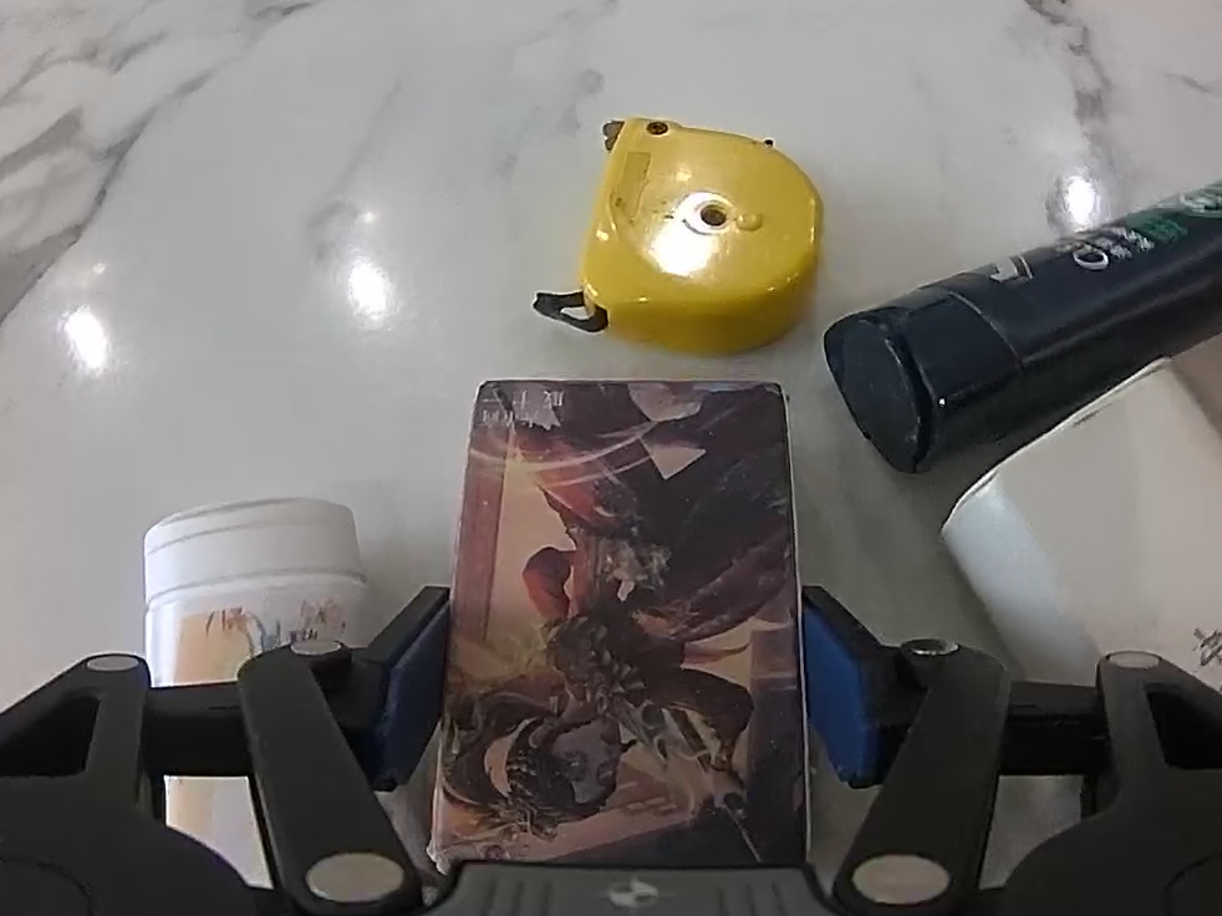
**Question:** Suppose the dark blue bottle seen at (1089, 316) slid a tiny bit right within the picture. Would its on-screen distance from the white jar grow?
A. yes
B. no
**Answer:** A

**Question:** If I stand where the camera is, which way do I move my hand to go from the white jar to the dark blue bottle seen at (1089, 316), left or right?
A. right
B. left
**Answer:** A

